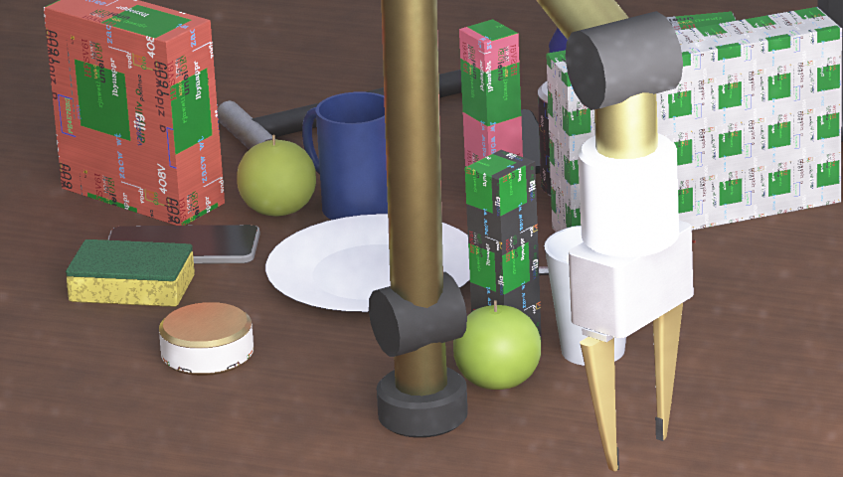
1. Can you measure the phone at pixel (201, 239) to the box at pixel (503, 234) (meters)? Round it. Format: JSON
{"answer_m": 0.4}
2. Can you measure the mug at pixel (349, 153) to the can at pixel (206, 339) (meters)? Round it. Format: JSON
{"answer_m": 0.3}
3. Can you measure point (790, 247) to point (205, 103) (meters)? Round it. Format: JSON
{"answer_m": 0.6}
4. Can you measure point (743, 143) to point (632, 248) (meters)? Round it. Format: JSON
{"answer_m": 0.8}
